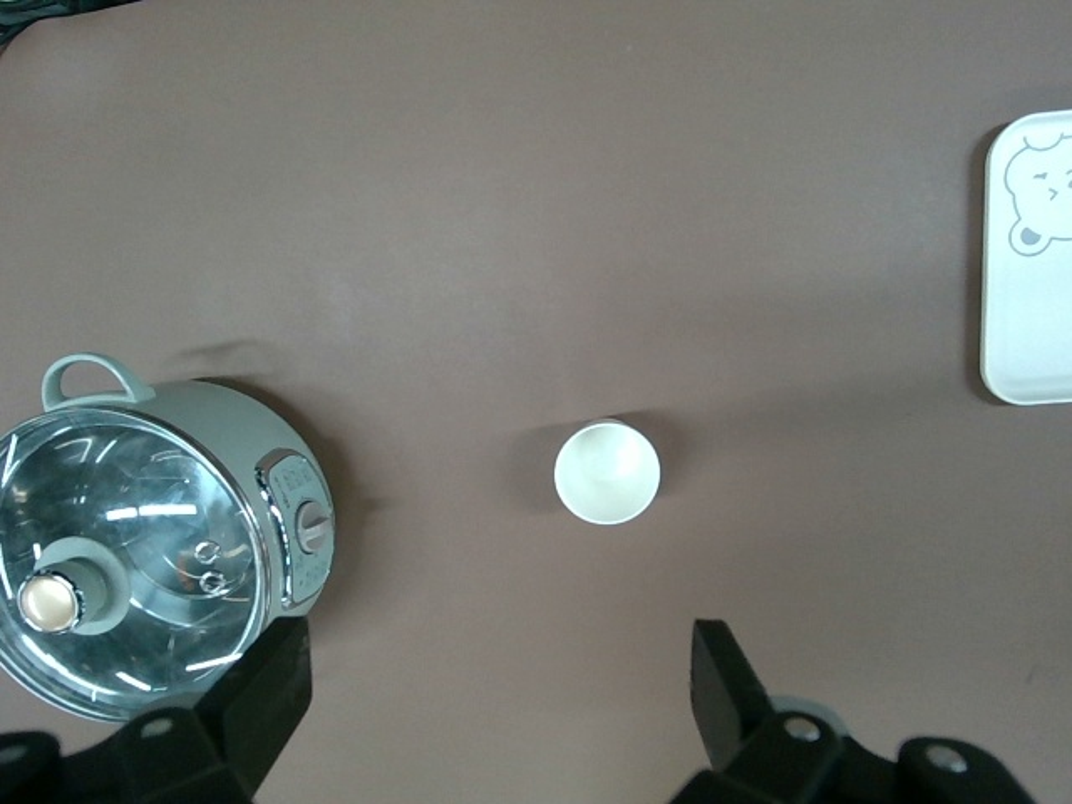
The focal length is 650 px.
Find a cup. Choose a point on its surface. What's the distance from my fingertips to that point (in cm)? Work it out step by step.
Where the fingertips would meet: at (500, 654), depth ≈ 16.4 cm
Cup: at (608, 464), depth ≈ 55.1 cm
Forward = object depth − fingertip depth = 55.1 − 16.4 = 38.7 cm
Right of the fingertips ≈ 6.8 cm
Down from the fingertips ≈ -1.5 cm
Straight-line distance = √(forward² + right² + down²) = √(38.7² + 6.8² + (-1.5)²) = 39.3 cm
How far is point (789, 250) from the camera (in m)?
0.522
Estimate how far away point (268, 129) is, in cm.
54.2
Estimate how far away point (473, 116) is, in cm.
52.6
